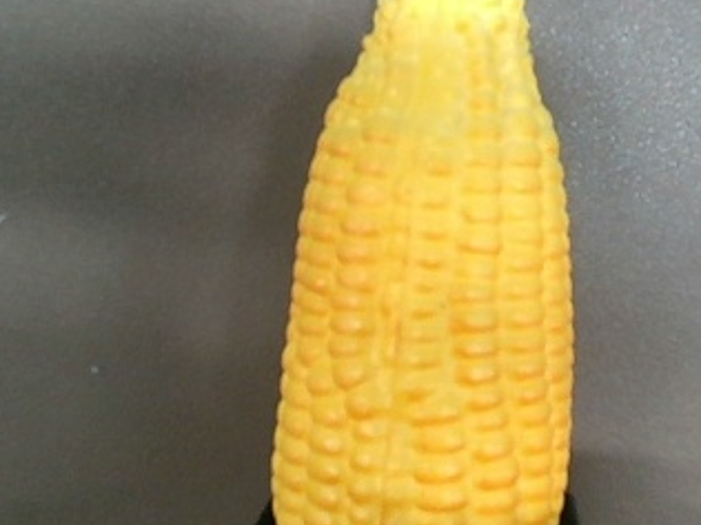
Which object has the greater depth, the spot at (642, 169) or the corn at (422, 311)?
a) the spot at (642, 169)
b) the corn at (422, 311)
a
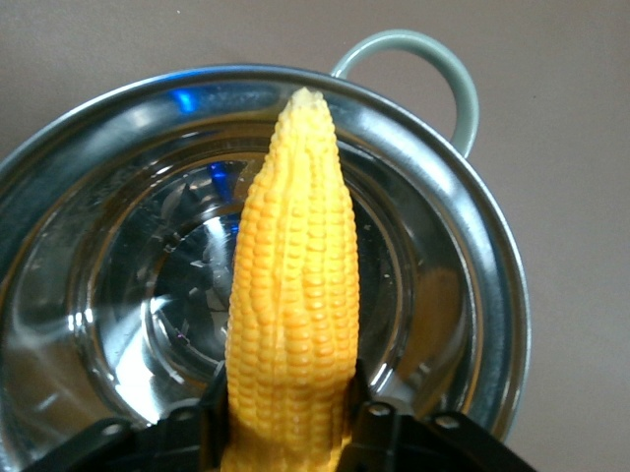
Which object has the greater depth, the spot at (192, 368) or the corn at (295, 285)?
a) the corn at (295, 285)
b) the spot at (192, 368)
b
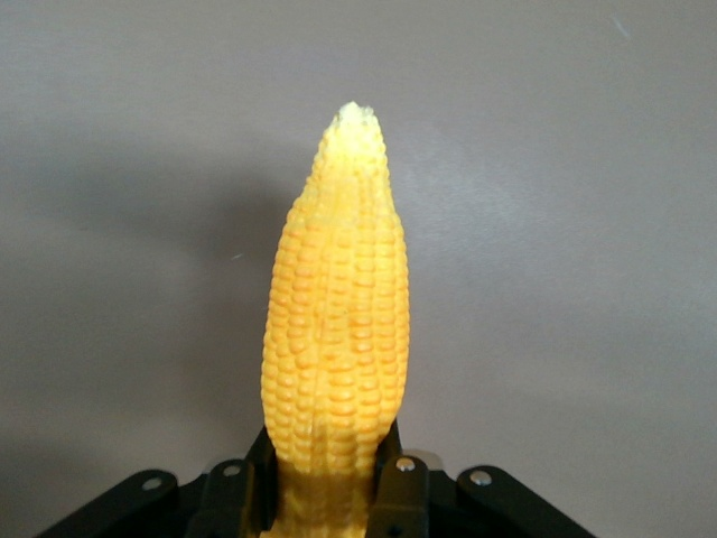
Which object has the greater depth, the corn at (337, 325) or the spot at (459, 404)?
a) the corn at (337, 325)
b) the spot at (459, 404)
b
